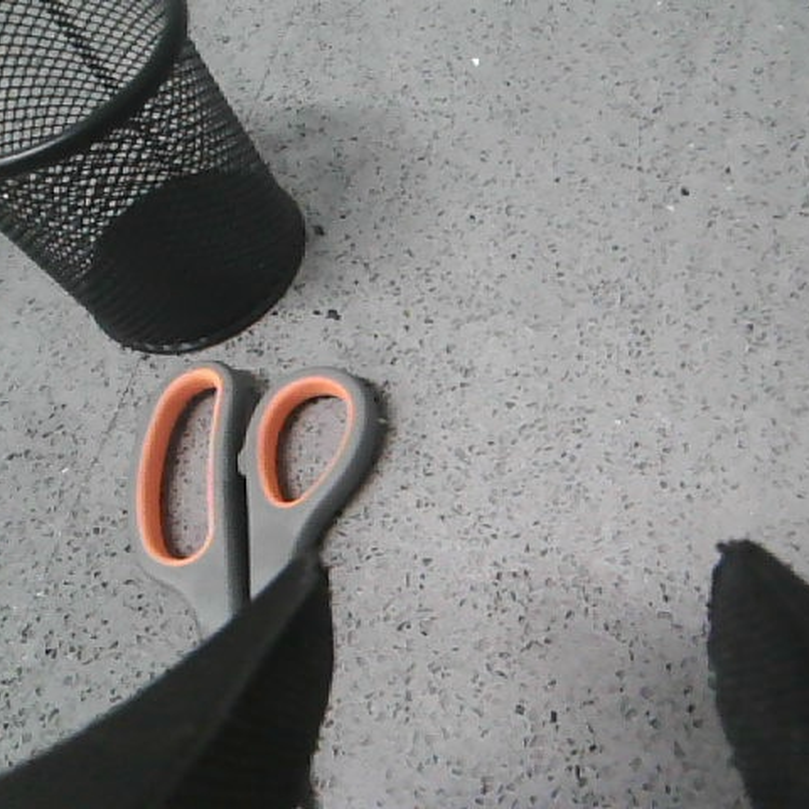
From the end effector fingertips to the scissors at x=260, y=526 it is 0.146 metres.
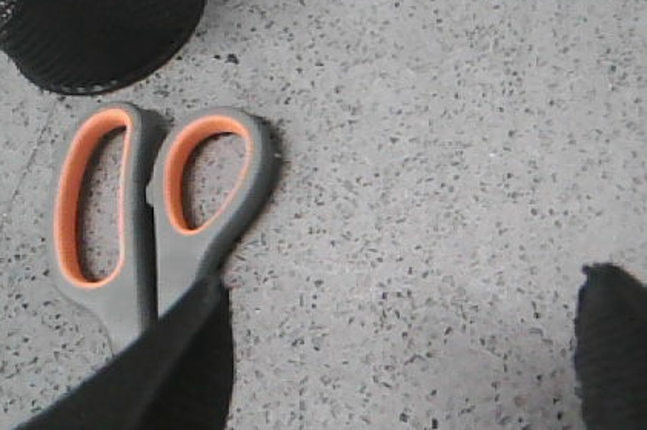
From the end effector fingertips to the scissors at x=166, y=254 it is 0.146 metres.
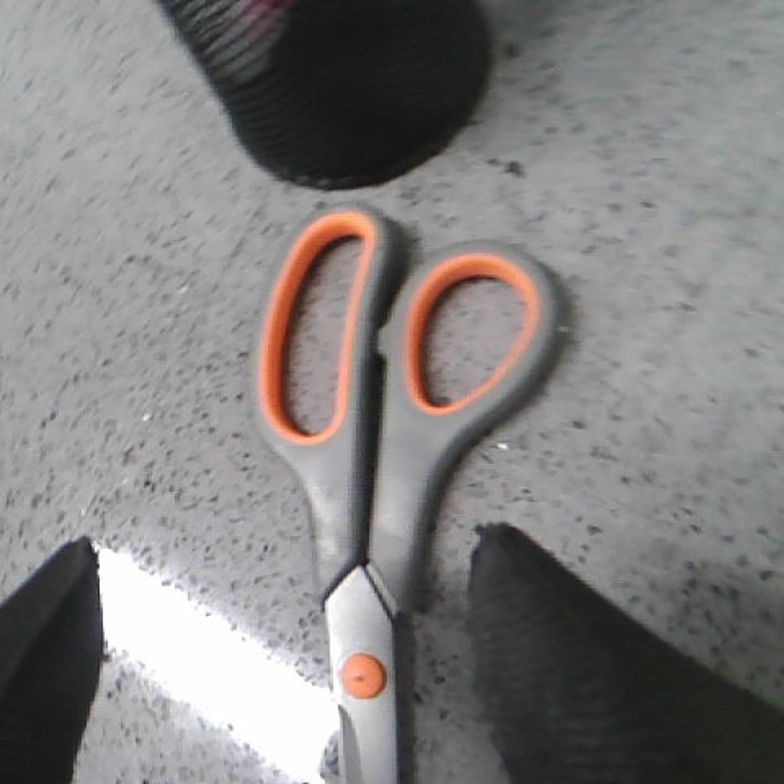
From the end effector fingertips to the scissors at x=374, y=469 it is 0.081 metres.
